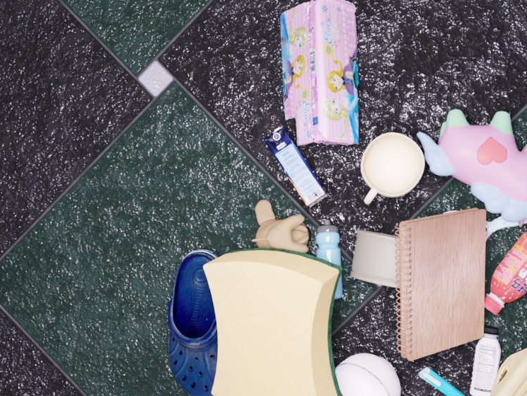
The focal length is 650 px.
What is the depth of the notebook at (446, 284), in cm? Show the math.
Edges: (439, 214), (437, 352)
Real size: about 21.0 cm
Size in pixels = sqrt((439 - 437)^2 + (352 - 214)^2) = 138 px
Distance = focal length * real size / size in pixels = 650 * 21.0 / 138 = 98.9 cm
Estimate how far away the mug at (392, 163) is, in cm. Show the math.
Edges: (392, 132), (392, 197)
Real size: about 10.4 cm
Size in pixels = 197 - 132 = 65 px
Distance = focal length * real size / size in pixels = 650 * 10.4 / 65 = 104.0 cm
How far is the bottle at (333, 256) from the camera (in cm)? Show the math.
Edges: (330, 222), (334, 298)
Real size: about 12.5 cm
Size in pixels = sqrt((334 - 330)^2 + (298 - 222)^2) = 76 px
Distance = focal length * real size / size in pixels = 650 * 12.5 / 76 = 106.9 cm
